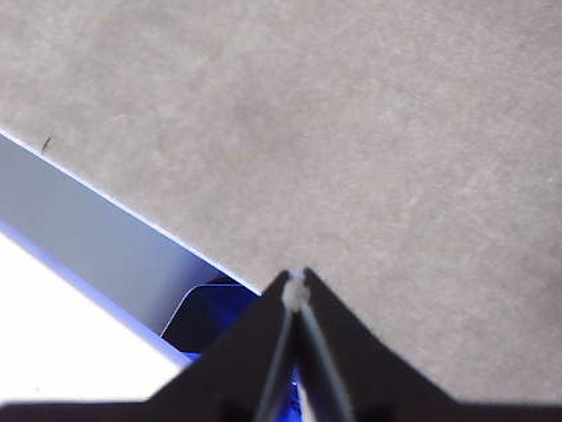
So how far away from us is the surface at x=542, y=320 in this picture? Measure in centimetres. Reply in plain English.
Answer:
The depth of the surface at x=542, y=320 is 26.3 cm.
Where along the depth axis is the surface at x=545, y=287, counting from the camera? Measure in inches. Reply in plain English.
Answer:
In camera coordinates, the surface at x=545, y=287 has a depth of 10.4 in.
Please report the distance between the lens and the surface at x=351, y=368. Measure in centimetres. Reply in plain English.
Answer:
The range from the camera to the surface at x=351, y=368 is 9.0 cm.
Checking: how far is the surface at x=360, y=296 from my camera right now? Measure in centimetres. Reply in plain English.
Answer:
From the viewpoint of this photo, the surface at x=360, y=296 is 29.0 cm away.
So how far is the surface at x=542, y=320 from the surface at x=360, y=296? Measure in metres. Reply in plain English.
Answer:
In the real scene, the surface at x=542, y=320 and the surface at x=360, y=296 are separated by 0.081 m, point to point.
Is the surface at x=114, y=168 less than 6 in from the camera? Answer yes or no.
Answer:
No.
